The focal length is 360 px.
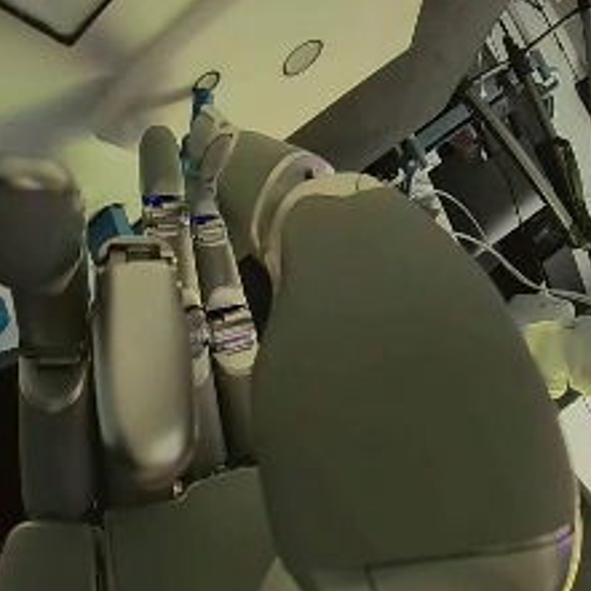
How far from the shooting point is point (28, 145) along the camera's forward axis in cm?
9.9

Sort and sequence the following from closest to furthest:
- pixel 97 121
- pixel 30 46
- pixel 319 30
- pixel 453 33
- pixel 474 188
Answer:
pixel 30 46 < pixel 97 121 < pixel 319 30 < pixel 453 33 < pixel 474 188

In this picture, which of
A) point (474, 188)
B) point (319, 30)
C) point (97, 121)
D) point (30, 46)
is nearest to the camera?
point (30, 46)

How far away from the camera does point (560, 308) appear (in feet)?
1.40

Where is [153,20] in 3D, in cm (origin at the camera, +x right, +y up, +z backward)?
(-4.3, 6.6, -9.1)

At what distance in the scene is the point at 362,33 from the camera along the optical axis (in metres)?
0.18

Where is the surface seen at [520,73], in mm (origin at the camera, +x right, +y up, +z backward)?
(450, 342, -575)

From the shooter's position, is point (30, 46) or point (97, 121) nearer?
point (30, 46)

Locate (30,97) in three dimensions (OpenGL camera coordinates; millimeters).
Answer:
(-81, 46, -84)

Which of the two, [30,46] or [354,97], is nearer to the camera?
[30,46]

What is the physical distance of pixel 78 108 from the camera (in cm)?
10.2

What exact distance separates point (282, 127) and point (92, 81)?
0.479 feet

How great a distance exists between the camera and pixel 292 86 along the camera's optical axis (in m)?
0.18

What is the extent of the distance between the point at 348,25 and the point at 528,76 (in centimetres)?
63.4

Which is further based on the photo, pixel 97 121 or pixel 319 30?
pixel 319 30

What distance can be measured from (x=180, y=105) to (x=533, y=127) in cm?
81.2

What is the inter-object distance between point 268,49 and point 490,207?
153.0cm

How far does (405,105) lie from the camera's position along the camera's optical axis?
15.68 inches

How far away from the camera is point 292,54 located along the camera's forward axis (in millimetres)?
150

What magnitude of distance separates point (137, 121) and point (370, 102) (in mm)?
246

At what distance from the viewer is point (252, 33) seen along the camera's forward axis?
4.75 inches

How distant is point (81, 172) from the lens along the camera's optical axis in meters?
0.13
